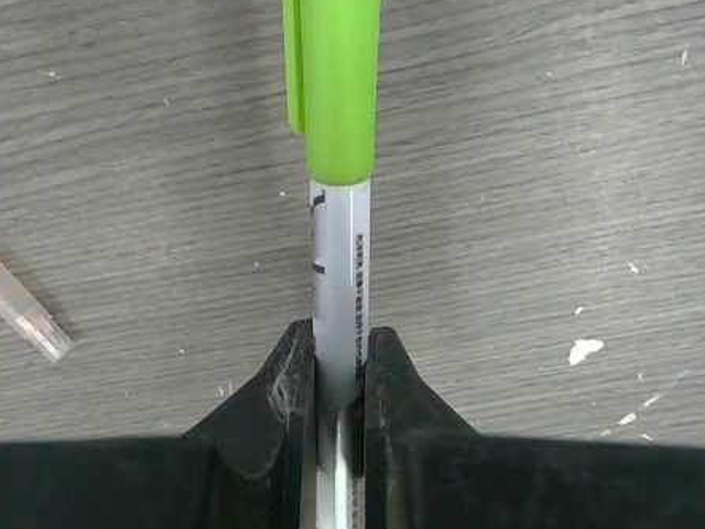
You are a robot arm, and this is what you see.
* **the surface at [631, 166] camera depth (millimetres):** 163
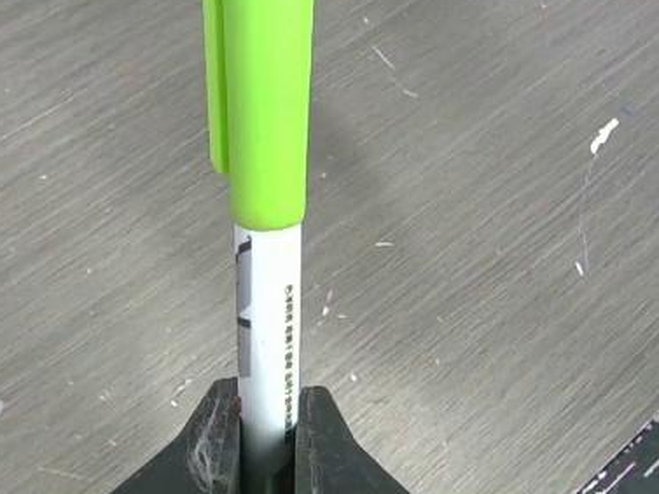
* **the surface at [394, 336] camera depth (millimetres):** 372
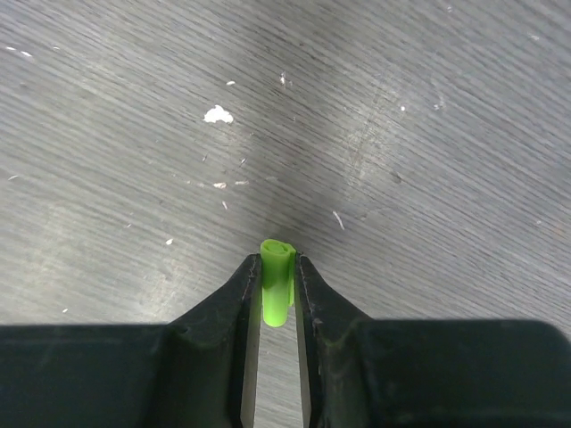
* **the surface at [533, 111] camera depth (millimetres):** 125
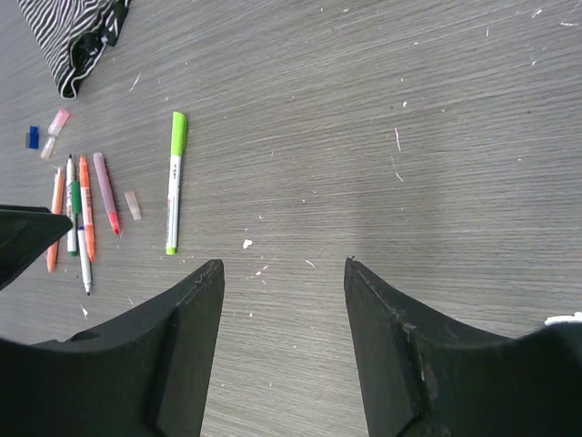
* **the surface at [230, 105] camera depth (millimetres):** 330
